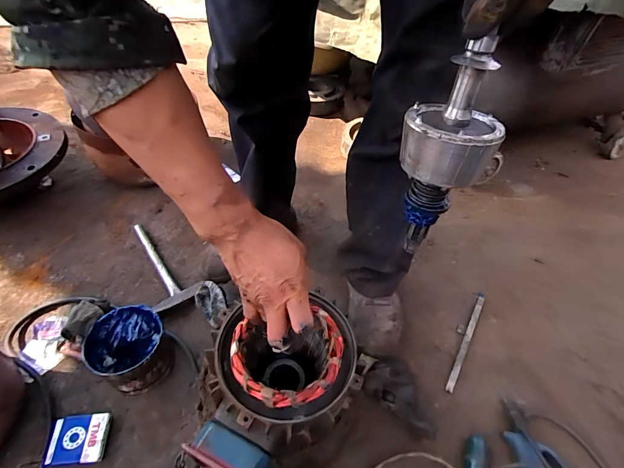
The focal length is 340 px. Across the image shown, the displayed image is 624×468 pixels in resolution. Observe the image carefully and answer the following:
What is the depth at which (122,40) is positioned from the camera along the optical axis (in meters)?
0.256

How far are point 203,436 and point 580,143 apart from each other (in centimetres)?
147.6

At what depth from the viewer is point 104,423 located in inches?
21.64

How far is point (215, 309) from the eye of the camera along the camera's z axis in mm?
672

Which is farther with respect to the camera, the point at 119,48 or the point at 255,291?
the point at 255,291

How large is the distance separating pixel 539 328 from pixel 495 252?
21.5cm

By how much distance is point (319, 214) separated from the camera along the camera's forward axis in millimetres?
913

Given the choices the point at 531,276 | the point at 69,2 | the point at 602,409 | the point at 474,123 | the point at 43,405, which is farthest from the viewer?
the point at 531,276

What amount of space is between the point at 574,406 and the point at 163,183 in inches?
31.23

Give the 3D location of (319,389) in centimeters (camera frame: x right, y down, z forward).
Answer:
(0.9, 17.9, 39.1)

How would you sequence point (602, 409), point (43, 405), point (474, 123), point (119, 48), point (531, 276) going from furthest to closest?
point (531, 276), point (602, 409), point (43, 405), point (474, 123), point (119, 48)

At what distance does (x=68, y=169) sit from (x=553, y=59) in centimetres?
127.7

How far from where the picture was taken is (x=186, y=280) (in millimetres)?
770

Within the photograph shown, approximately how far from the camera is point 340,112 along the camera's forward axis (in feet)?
4.325

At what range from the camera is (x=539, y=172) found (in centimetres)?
110.7

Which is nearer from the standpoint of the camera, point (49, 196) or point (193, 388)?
point (193, 388)

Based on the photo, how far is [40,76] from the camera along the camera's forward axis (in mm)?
1253

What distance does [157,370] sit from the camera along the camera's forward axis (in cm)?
59.0

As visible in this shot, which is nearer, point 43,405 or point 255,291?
point 255,291

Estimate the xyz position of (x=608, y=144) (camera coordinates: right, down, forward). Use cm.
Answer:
(101.6, -30.8, 117.0)

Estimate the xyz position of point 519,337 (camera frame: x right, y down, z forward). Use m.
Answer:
(0.437, 0.218, 0.719)

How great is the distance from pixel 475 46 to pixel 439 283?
607mm

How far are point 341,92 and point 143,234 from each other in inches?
35.99
